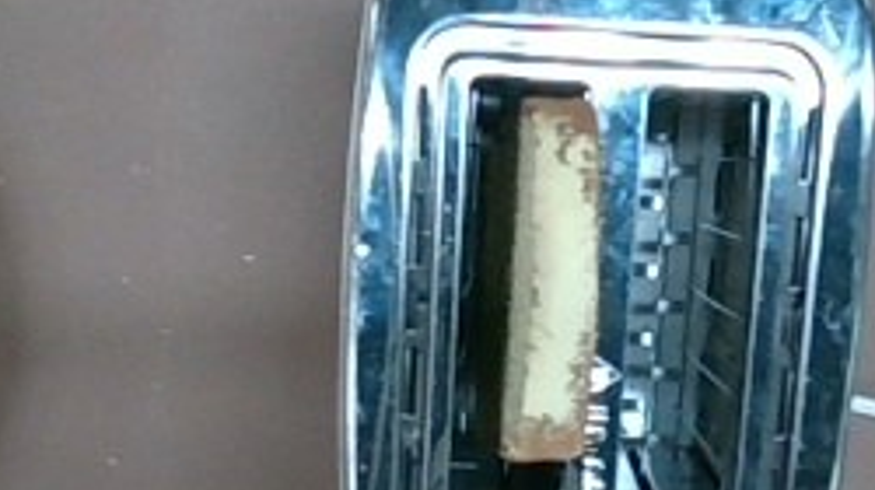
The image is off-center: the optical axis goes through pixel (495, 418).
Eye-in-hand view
**Question:** How many m is the toast from the camera along each axis? The axes are x forward, y right, z up; give signed x, y, z.
**Answer:** (0.361, 0.014, 0.038)

